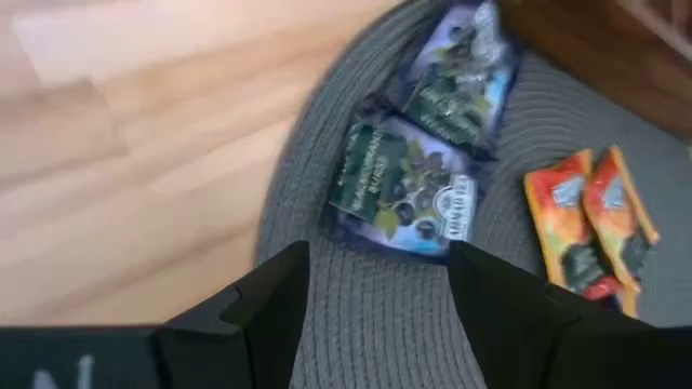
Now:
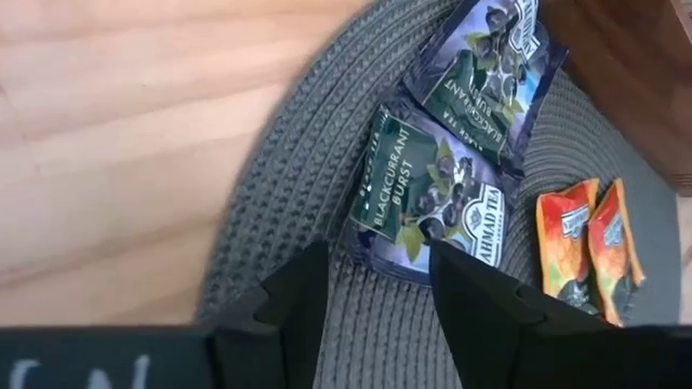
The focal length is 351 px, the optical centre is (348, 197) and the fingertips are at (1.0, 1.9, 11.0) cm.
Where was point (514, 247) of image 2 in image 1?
[499, 220]
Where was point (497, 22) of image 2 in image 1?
[457, 37]
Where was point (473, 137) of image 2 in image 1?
[449, 134]
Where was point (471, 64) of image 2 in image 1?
[440, 74]
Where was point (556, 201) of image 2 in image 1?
[545, 176]
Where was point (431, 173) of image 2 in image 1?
[403, 166]
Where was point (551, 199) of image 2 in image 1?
[541, 175]
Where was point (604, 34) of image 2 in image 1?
[566, 24]
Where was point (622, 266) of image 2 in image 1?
[627, 226]
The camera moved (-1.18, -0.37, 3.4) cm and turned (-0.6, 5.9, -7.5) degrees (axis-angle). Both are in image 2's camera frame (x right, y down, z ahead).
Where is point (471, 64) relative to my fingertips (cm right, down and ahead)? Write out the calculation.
Match in image 1: (440, 74)
Lens distortion: small
Without the rotation = (440, 74) rotated by (0.6, -5.9, 7.5) degrees = (418, 83)
Parallax in x = 418 − 471 = -53 px
Pixels from centre = 418 − 348 = 70 px
Depth = (focal length × move right − pixels from centre × move ahead) ÷ parallax = (351 × (-1.18) − 70 × 3.4) ÷ (-53) = (-414.18 − 238) ÷ (-53) = -652.18 ÷ (-53) = 12.3 cm
Right of the camera = (x − centre x) × depth ÷ focal length = (471 − 348) × 12.3 ÷ 351 = 4.3 cm
Down from the camera = (y − centre y) × depth ÷ focal length = (64 − 197) × 12.3 ÷ 351 = -4.7 cm
From the fingertips = (right, down, depth) − fingertips = (4.3, -4.7, 12.3) − (1.0, 1.9, 11.0) = (3.3, -6.6, 1.3) cm
Between the fingers? no
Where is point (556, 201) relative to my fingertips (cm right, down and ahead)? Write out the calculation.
Match in image 1: (545, 176)
Lens distortion: small
Without the rotation = (545, 176) rotated by (0.6, -5.9, 7.5) degrees = (501, 196)
Parallax in x = 501 − 556 = -55 px
Pixels from centre = 501 − 348 = 153 px
Depth = (focal length × move right − pixels from centre × move ahead) ÷ parallax = (351 × (-1.18) − 153 × 3.4) ÷ (-55) = (-414.18 − 520.2) ÷ (-55) = -934.38 ÷ (-55) = 17.0 cm
Right of the camera = (x − centre x) × depth ÷ focal length = (556 − 348) × 17.0 ÷ 351 = 10.1 cm
Down from the camera = (y − centre y) × depth ÷ focal length = (201 − 197) × 17.0 ÷ 351 = 0.2 cm
From the fingertips = (right, down, depth) − fingertips = (10.1, 0.2, 17.0) − (1.0, 1.9, 11.0) = (9.1, -1.7, 6.0) cm
Between the fingers? no
